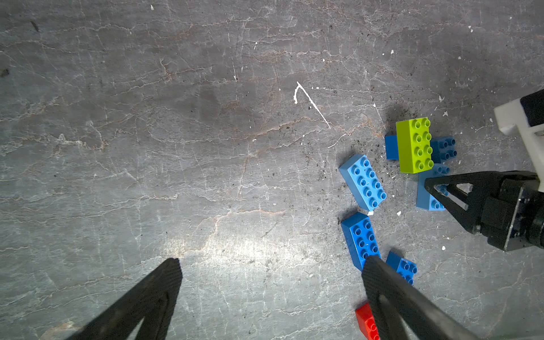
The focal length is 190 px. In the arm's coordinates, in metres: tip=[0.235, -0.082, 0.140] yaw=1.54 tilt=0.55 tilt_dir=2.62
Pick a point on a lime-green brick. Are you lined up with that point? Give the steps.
Lime-green brick: pixel (412, 130)
Going straight down, the gripper lands at: (239, 210)
Offset right in the picture ≈ 0.207 m
Offset up in the picture ≈ 0.087 m
Picture right, in the arm's axes = (cos(yaw), sin(yaw)) = (cos(1.54), sin(1.54)) = (0.031, 1.000)
Picture up, in the arm's axes = (-sin(yaw), cos(yaw)) = (-1.000, 0.031)
Move = offset right × picture right + offset up × picture up = 0.207 × (0.031, 1.000) + 0.087 × (-1.000, 0.031) = (-0.081, 0.210) m
Goal = tip + move = (0.235, -0.082) + (-0.081, 0.210) = (0.154, 0.128) m
Distance to move = √((-0.081)² + 0.210²) = 0.225 m
Lined up (within 0.02 m)? 0.225 ≥ 0.02, so no
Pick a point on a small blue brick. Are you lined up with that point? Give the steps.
Small blue brick: pixel (357, 172)
Going straight down, the gripper lands at: (239, 210)
Offset right in the picture ≈ 0.142 m
Offset up in the picture ≈ 0.038 m
Picture right, in the arm's axes = (cos(yaw), sin(yaw)) = (cos(1.54), sin(1.54)) = (0.031, 1.000)
Picture up, in the arm's axes = (-sin(yaw), cos(yaw)) = (-1.000, 0.031)
Move = offset right × picture right + offset up × picture up = 0.142 × (0.031, 1.000) + 0.038 × (-1.000, 0.031) = (-0.034, 0.143) m
Goal = tip + move = (0.235, -0.082) + (-0.034, 0.143) = (0.201, 0.061) m
Distance to move = √((-0.034)² + 0.143²) = 0.147 m
Lined up (within 0.02 m)? 0.147 ≥ 0.02, so no
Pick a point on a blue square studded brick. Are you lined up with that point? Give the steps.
Blue square studded brick: pixel (405, 267)
Going straight down, the gripper lands at: (239, 210)
Offset right in the picture ≈ 0.225 m
Offset up in the picture ≈ -0.084 m
Picture right, in the arm's axes = (cos(yaw), sin(yaw)) = (cos(1.54), sin(1.54)) = (0.031, 1.000)
Picture up, in the arm's axes = (-sin(yaw), cos(yaw)) = (-1.000, 0.031)
Move = offset right × picture right + offset up × picture up = 0.225 × (0.031, 1.000) + (-0.084) × (-1.000, 0.031) = (0.091, 0.222) m
Goal = tip + move = (0.235, -0.082) + (0.091, 0.222) = (0.326, 0.140) m
Distance to move = √(0.091² + 0.222²) = 0.240 m
Lined up (within 0.02 m)? 0.240 ≥ 0.02, so no
